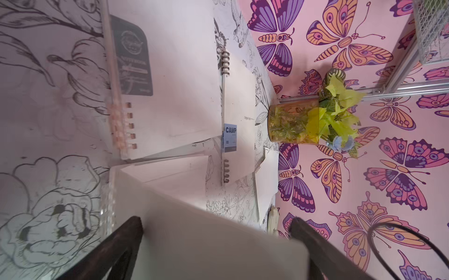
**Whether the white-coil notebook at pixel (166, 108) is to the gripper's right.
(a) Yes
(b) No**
(b)

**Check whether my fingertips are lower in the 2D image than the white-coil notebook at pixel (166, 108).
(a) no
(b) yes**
(b)

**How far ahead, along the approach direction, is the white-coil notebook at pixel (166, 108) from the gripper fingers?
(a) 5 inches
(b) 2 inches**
(a)

